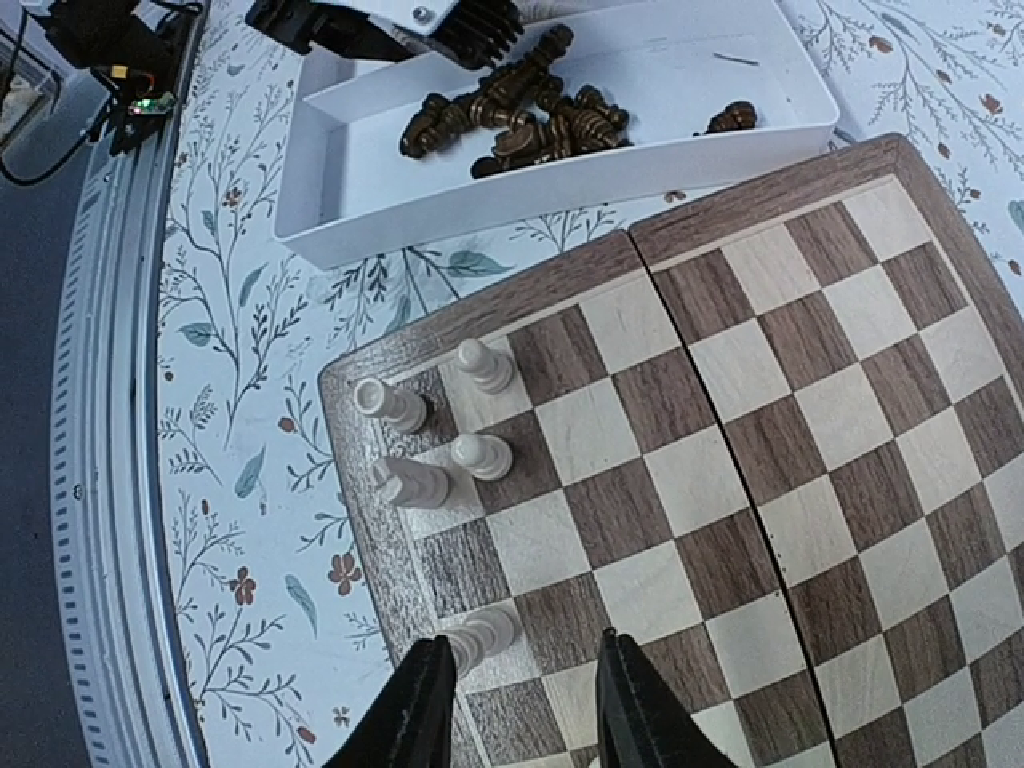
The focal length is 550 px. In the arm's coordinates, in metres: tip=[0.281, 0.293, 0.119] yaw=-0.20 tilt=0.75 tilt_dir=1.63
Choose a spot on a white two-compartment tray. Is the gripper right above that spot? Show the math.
White two-compartment tray: at (645, 47)
Going straight down, the gripper lands at: (581, 601)
Error right in the image ≈ 0.052 m
Error up in the image ≈ 0.267 m
Image right, in the arm's axes = (cos(yaw), sin(yaw)) = (cos(-0.20), sin(-0.20)) = (0.980, -0.199)
Image up, in the arm's axes = (-sin(yaw), cos(yaw)) = (0.199, 0.980)
Move = error right · image right + error up · image up = 0.052 · (0.980, -0.199) + 0.267 · (0.199, 0.980) = (0.104, 0.251) m
New position = tip + move = (0.281, 0.293) + (0.104, 0.251) = (0.385, 0.544) m
Distance to move = √(0.104² + 0.251²) = 0.272 m
Lined up (within 0.02 m)? 0.272 ≥ 0.02, so no
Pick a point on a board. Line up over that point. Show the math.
Board: at (759, 412)
Going straight down, the gripper lands at: (581, 601)
Error right in the image ≈ 0.065 m
Error up in the image ≈ 0.060 m
Image right, in the arm's axes = (cos(yaw), sin(yaw)) = (cos(-0.20), sin(-0.20)) = (0.980, -0.199)
Image up, in the arm's axes = (-sin(yaw), cos(yaw)) = (0.199, 0.980)
Move = error right · image right + error up · image up = 0.065 · (0.980, -0.199) + 0.060 · (0.199, 0.980) = (0.076, 0.046) m
New position = tip + move = (0.281, 0.293) + (0.076, 0.046) = (0.357, 0.339) m
Distance to move = √(0.076² + 0.046²) = 0.089 m
Lined up to begin with (within 0.02 m)? 0.089 ≥ 0.02, so no
